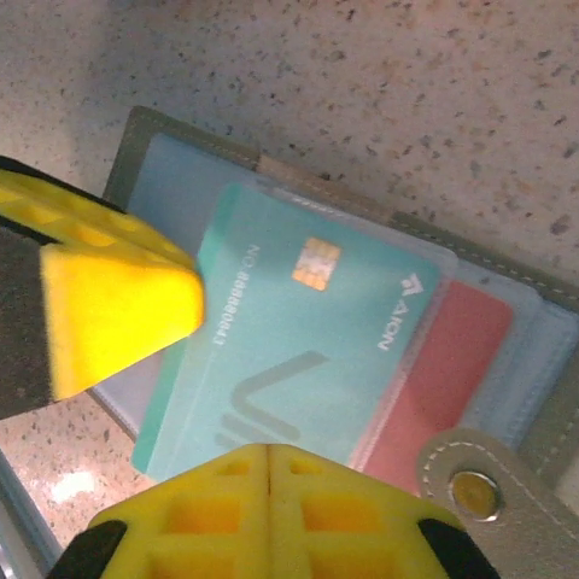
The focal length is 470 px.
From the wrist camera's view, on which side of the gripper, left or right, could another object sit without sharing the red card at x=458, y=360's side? left
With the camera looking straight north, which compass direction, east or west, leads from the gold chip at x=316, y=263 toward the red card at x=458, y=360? east
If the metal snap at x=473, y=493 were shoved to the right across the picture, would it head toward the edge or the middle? the edge
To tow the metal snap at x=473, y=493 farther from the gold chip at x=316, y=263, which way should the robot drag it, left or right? right
